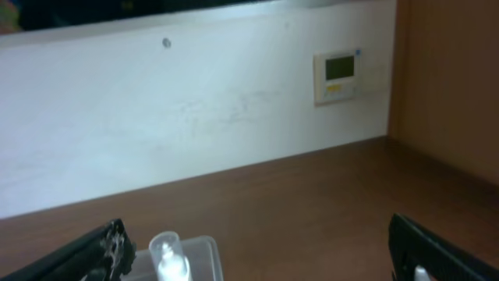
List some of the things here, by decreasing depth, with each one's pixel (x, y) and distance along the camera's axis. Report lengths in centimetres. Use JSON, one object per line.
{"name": "white wall thermostat", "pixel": [336, 75], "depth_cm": 64.6}
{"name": "clear plastic container", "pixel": [201, 252], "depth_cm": 31.6}
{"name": "white bottle", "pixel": [170, 263], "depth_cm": 24.8}

